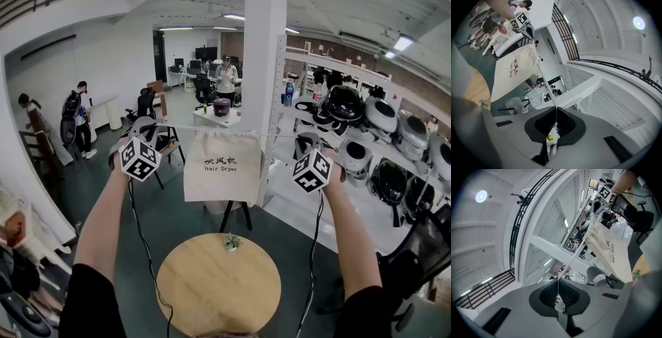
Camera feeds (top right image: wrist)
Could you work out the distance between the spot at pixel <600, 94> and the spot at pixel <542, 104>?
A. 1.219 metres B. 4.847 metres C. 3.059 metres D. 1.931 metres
D
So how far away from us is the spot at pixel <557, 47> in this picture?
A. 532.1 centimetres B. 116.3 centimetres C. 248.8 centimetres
C
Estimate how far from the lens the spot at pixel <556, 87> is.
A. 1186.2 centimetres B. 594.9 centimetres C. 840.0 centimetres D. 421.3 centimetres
B
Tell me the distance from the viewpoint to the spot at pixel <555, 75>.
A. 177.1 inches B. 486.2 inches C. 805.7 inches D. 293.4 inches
A
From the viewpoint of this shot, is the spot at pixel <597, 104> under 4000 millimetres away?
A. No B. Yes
B
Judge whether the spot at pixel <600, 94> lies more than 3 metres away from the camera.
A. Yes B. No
B
